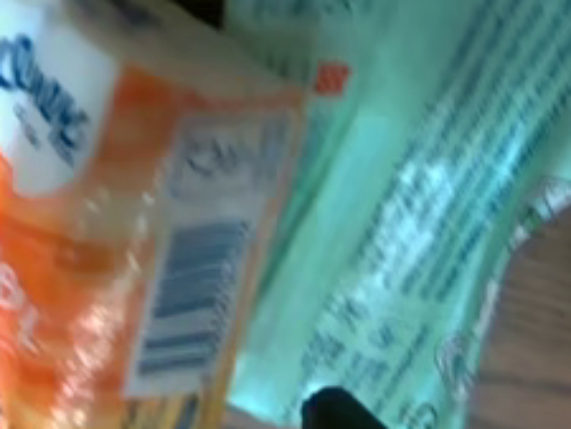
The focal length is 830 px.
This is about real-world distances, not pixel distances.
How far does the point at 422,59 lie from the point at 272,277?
0.149 ft

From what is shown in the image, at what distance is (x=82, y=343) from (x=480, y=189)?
0.06 meters

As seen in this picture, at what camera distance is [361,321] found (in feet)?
0.46

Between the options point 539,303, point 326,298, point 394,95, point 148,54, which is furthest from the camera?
point 539,303

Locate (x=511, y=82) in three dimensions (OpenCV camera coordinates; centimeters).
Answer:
(3.0, -1.8, 11.6)

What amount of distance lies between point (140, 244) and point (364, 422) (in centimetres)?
3.6

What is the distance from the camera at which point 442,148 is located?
12.3 cm

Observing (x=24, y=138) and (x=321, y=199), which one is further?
(x=321, y=199)

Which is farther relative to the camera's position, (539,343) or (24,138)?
(539,343)

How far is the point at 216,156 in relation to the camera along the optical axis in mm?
104

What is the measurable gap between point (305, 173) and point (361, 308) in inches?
1.00

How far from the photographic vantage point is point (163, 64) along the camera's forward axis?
0.10 m

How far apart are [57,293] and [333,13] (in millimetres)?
54

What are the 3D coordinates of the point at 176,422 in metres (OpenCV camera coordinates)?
(-0.016, 0.030, 0.121)

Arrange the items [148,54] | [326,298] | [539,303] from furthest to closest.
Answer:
[539,303]
[326,298]
[148,54]

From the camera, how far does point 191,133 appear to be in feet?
0.33

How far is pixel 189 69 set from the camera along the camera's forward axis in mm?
101

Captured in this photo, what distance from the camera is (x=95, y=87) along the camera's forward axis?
96mm

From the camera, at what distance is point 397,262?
13.4 centimetres

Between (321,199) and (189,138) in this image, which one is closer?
(189,138)

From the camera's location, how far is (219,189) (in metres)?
0.11

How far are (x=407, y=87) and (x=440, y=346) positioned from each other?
0.05 meters

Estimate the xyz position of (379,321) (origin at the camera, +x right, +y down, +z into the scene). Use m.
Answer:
(0.015, 0.017, 0.141)
